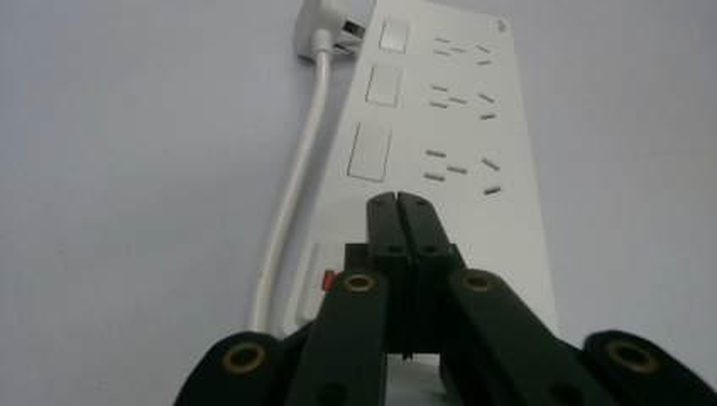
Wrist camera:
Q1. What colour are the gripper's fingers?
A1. The gripper's fingers are a dark, nearly black colour.

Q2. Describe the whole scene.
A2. A white power strip with several sockets and switches lies on a plain, pale surface. Its plug and part of its cord are to the left of it. The dark jaws of a gripper reach in from the bottom of the picture, in front of the strip.

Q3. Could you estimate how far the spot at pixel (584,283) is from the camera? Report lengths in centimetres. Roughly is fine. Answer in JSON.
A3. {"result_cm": 15}

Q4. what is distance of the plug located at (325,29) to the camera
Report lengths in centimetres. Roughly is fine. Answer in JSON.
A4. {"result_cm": 20}

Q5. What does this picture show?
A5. It shows a gripper with its jaws closed in front of a power strip on a plain surface.

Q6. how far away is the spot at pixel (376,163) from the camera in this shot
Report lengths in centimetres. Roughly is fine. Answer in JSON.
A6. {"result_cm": 14}

